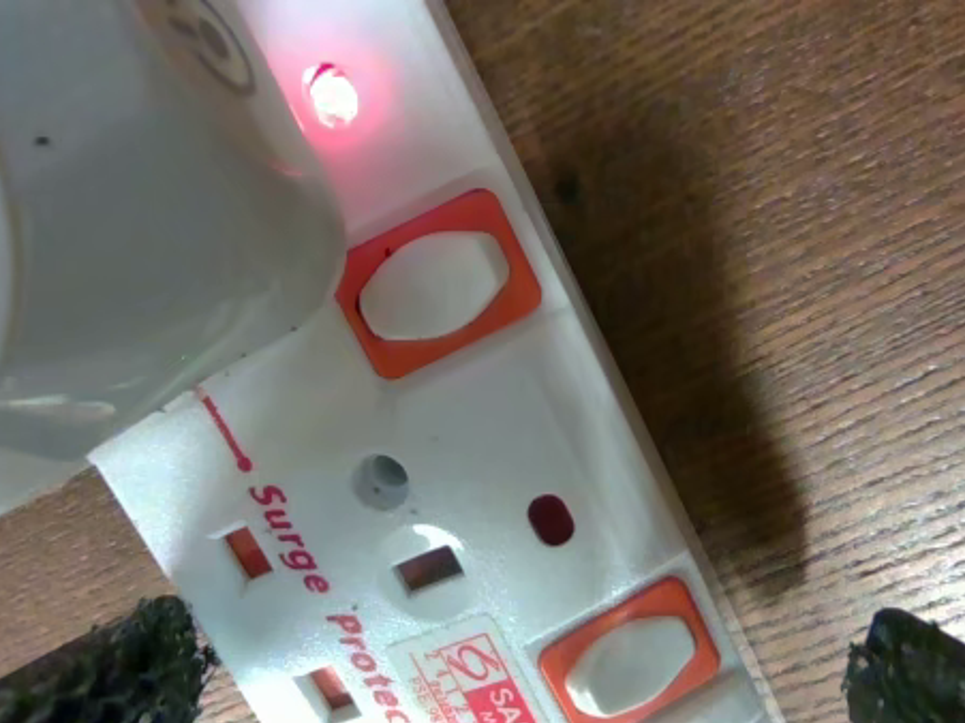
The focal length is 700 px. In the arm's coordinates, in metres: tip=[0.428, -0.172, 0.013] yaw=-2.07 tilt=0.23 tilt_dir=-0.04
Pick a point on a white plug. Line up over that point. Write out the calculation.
White plug: pixel (69, 236)
Where the gripper would land: (534, 638)
Gap right in the picture ≈ -0.029 m
Gap up in the picture ≈ 0.055 m
Picture right, in the arm's axes = (cos(yaw), sin(yaw)) = (cos(-2.07), sin(-2.07)) = (-0.479, -0.878)
Picture up, in the arm's axes = (-sin(yaw), cos(yaw)) = (0.878, -0.479)
Move = gap right * picture right + gap up * picture up = -0.029 * (-0.479, -0.878) + 0.055 * (0.878, -0.479) = (0.062, -0.001) m
New position = tip + move = (0.428, -0.172) + (0.062, -0.001) = (0.490, -0.173) m
Length of the move = sqrt(0.062^2 + (-0.001)^2) = 0.062 m
Already lined up (within 0.02 m)? 0.062 >= 0.02, so no
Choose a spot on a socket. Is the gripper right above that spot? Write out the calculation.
Socket: pixel (480, 493)
Where the gripper would land: (534, 638)
Gap right in the picture ≈ -0.006 m
Gap up in the picture ≈ 0.024 m
Picture right, in the arm's axes = (cos(yaw), sin(yaw)) = (cos(-2.07), sin(-2.07)) = (-0.479, -0.878)
Picture up, in the arm's axes = (-sin(yaw), cos(yaw)) = (0.878, -0.479)
Move = gap right * picture right + gap up * picture up = -0.006 * (-0.479, -0.878) + 0.024 * (0.878, -0.479) = (0.024, -0.006) m
New position = tip + move = (0.428, -0.172) + (0.024, -0.006) = (0.452, -0.178) m
Length of the move = sqrt(0.024^2 + (-0.006)^2) = 0.025 m
Lined up (within 0.02 m)? 0.025 >= 0.02, so no
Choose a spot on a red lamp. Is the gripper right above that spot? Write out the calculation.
Red lamp: pixel (328, 95)
Where the gripper would land: (534, 638)
Gap right in the picture ≈ -0.022 m
Gap up in the picture ≈ 0.069 m
Picture right, in the arm's axes = (cos(yaw), sin(yaw)) = (cos(-2.07), sin(-2.07)) = (-0.479, -0.878)
Picture up, in the arm's axes = (-sin(yaw), cos(yaw)) = (0.878, -0.479)
Move = gap right * picture right + gap up * picture up = -0.022 * (-0.479, -0.878) + 0.069 * (0.878, -0.479) = (0.071, -0.014) m
New position = tip + move = (0.428, -0.172) + (0.071, -0.014) = (0.499, -0.186) m
Length of the move = sqrt(0.071^2 + (-0.014)^2) = 0.072 m
Lined up (within 0.02 m)? 0.072 >= 0.02, so no
